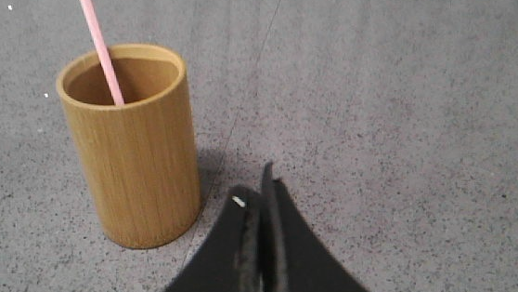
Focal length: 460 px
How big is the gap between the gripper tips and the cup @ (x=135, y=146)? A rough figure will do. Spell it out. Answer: Nineteen centimetres
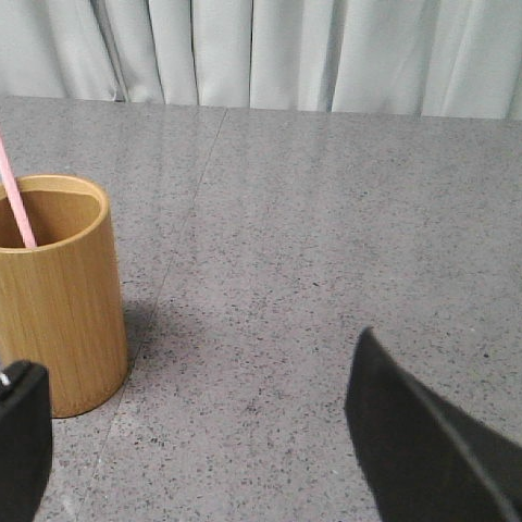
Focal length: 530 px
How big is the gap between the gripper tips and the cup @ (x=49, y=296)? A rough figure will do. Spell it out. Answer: Eighteen centimetres
